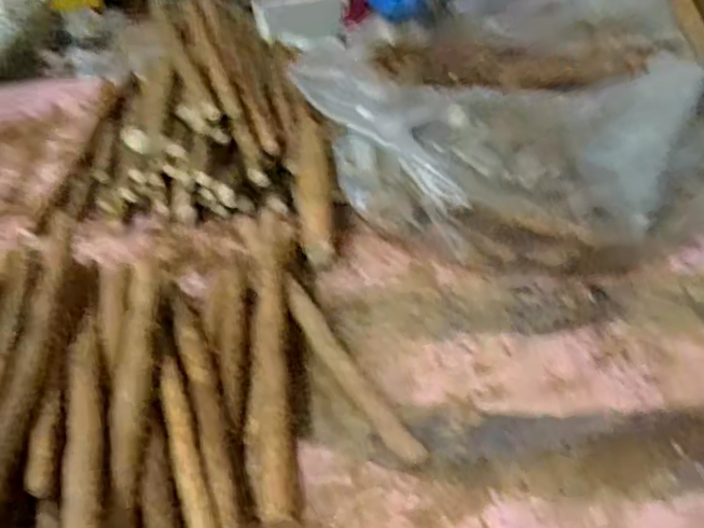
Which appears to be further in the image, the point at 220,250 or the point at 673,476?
the point at 220,250

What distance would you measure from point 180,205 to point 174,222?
0.86 inches

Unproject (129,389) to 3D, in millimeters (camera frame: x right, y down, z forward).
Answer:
(-172, 97, 557)

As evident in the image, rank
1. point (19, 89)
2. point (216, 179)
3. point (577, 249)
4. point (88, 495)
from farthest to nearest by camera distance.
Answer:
point (19, 89) → point (216, 179) → point (577, 249) → point (88, 495)

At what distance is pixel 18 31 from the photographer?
2.00 metres

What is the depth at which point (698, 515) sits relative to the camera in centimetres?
53.6

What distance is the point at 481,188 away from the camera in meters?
0.70

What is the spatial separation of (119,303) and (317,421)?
0.645 feet

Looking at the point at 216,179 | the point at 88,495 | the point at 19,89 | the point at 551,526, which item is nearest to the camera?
the point at 88,495

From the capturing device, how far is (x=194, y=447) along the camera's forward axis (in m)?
0.55

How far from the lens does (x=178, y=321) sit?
2.087ft

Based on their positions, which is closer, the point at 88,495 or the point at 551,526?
the point at 88,495

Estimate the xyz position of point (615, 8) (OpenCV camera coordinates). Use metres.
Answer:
(0.335, -0.327, 0.954)

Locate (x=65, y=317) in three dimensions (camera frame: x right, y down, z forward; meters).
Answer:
(-0.231, 0.043, 0.577)

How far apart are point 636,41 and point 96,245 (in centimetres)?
72.0

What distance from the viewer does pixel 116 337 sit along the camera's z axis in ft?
1.94

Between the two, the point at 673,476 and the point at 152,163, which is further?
the point at 152,163

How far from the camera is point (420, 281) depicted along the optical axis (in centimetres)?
72.8

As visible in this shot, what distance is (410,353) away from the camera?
656 mm

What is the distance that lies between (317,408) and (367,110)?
315 mm

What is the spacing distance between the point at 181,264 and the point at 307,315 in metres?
0.19

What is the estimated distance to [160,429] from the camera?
0.55 meters

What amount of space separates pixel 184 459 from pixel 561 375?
1.034 feet
